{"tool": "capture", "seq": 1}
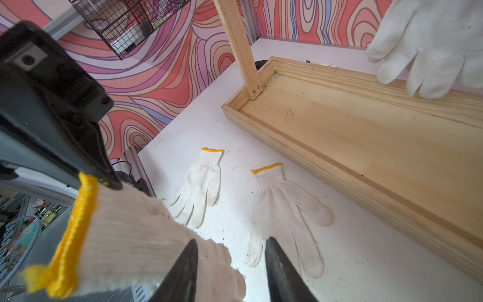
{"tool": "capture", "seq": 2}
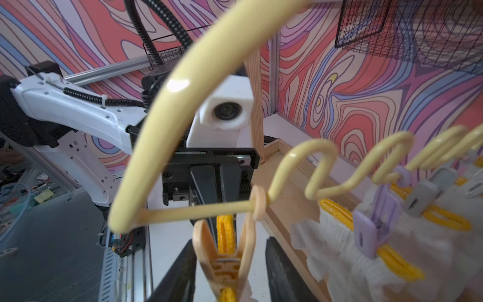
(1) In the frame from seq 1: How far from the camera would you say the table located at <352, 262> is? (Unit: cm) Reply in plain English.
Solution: Roughly 26.8 cm from the viewpoint.
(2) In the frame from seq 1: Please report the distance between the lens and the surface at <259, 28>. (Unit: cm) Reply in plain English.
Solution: About 77.2 cm from the camera.
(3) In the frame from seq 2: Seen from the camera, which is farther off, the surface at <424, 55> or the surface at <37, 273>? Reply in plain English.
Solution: I'd go with the surface at <37, 273>.
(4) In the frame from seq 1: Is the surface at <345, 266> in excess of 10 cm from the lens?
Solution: yep
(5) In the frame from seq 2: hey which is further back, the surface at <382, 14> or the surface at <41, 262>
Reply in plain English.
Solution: The surface at <41, 262> is further.
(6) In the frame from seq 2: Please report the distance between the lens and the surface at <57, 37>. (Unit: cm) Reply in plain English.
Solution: Around 49.4 cm.
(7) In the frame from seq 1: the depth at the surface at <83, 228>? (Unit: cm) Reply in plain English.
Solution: Close to 7.9 cm.
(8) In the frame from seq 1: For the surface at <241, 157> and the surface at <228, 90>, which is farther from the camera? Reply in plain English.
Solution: The surface at <228, 90> is deeper.
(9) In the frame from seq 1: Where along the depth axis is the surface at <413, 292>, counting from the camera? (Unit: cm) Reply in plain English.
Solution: The camera is 23.1 cm from the surface at <413, 292>.
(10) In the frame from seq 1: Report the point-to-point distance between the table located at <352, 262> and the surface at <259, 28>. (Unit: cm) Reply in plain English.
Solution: I'd say 85.1 cm.
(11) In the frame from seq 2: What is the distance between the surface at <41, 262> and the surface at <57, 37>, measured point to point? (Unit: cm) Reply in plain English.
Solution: Around 62.5 cm.
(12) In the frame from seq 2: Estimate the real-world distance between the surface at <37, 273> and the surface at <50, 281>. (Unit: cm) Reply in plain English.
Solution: About 6.4 cm, straight-line.
